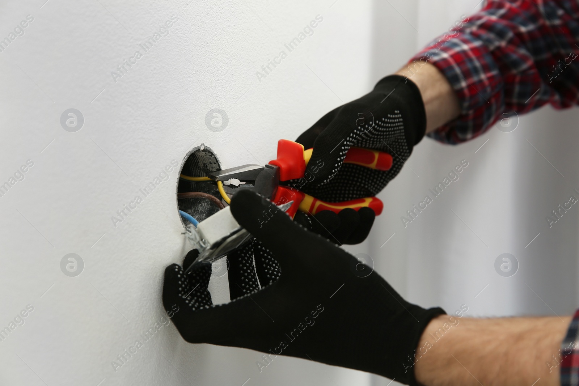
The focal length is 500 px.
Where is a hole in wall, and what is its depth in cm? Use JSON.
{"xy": [184, 186], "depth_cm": 43.9}
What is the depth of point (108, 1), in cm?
32.6
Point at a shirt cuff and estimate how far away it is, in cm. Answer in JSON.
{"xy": [465, 83], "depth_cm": 50.2}
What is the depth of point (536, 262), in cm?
59.9
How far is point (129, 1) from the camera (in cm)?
34.0
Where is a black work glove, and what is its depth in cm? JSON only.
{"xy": [367, 131], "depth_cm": 44.8}
